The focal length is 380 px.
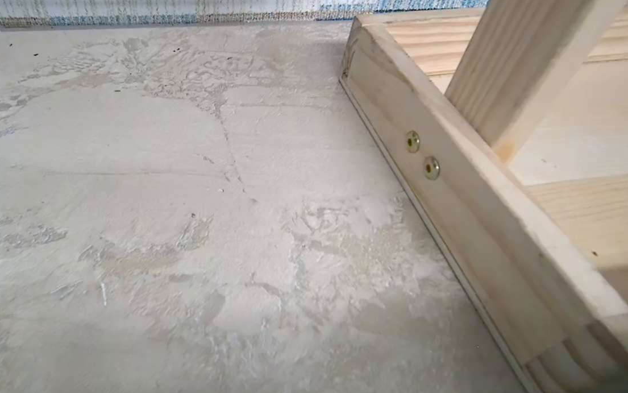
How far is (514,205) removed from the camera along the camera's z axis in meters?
0.18

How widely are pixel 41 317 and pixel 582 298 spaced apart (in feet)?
0.71

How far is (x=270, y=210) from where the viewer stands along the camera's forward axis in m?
0.22

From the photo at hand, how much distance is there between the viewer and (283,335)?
18.0 centimetres

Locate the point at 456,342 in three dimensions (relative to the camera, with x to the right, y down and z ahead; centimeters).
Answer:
(6.0, 6.1, 19.4)

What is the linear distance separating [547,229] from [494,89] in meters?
0.07

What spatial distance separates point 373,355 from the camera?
0.602 ft

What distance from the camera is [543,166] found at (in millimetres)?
265

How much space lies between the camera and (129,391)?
0.15 meters

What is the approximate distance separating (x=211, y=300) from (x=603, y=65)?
13.33 inches

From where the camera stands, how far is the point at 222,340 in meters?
0.17

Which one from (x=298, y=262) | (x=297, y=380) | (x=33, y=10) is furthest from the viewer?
(x=33, y=10)

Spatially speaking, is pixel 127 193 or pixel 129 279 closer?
pixel 129 279

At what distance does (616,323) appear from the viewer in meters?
0.15

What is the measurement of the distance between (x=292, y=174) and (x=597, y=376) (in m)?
0.15

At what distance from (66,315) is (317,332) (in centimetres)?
11.8

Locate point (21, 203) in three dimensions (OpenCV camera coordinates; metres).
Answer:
(-0.166, 0.004, 0.188)

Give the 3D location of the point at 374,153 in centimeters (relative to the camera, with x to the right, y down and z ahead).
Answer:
(3.5, -2.7, 26.0)

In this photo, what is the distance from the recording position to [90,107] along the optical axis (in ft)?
0.79

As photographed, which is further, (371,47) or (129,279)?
(371,47)

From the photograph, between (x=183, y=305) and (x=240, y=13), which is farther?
(x=240, y=13)

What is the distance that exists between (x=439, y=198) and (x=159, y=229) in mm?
151

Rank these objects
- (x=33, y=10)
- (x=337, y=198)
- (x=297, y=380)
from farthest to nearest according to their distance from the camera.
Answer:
1. (x=33, y=10)
2. (x=337, y=198)
3. (x=297, y=380)
